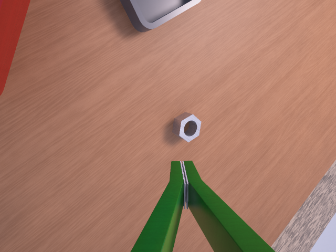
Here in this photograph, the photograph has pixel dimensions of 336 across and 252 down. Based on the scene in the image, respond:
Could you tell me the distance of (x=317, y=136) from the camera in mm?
489

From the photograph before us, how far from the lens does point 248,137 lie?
1.130 feet

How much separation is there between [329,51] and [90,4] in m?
0.48

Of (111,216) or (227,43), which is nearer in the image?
(111,216)

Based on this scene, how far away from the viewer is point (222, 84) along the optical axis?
283mm

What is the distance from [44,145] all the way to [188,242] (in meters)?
0.27

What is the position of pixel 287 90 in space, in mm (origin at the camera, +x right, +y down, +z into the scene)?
(229, -69, 373)

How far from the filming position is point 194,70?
9.94 inches

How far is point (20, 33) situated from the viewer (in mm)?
157

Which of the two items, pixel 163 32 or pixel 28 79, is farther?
pixel 163 32

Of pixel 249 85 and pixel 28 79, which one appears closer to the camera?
pixel 28 79

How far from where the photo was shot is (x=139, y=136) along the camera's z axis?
23.4 cm

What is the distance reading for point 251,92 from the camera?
320mm

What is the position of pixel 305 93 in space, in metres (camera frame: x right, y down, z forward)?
(0.289, -0.069, 0.410)

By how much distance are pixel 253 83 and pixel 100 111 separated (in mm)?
243

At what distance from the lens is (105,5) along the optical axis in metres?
0.18

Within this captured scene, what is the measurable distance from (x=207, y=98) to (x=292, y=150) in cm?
29.3

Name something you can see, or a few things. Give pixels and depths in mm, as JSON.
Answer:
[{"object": "nut", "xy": [191, 128], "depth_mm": 263}]
